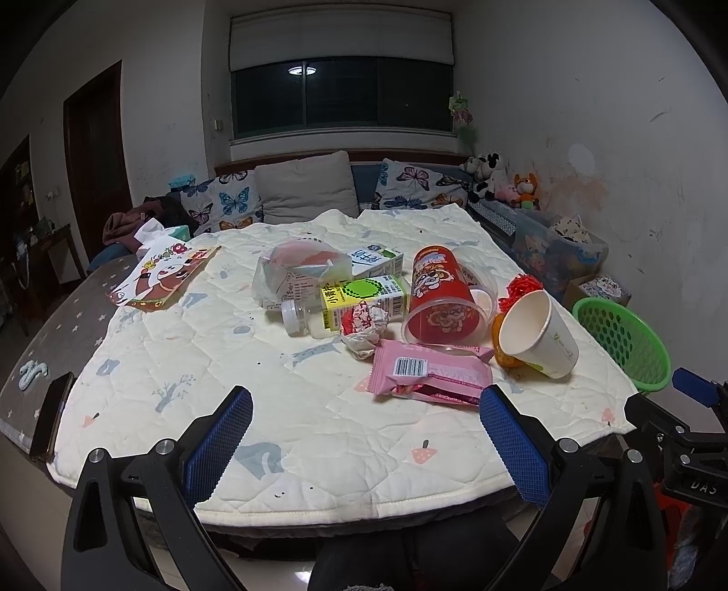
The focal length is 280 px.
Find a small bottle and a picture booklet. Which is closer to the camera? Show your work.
Small bottle: at (298, 314), depth ~ 32.7 cm
Picture booklet: at (166, 273), depth ~ 48.7 cm
Compare the depths: 32.7 < 48.7
Answer: small bottle
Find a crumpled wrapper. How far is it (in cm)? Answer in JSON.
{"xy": [364, 325], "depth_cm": 29.0}
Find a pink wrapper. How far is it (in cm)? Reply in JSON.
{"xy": [430, 375], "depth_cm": 24.8}
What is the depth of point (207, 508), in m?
0.160
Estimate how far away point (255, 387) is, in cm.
27.4
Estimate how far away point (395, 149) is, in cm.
205.4
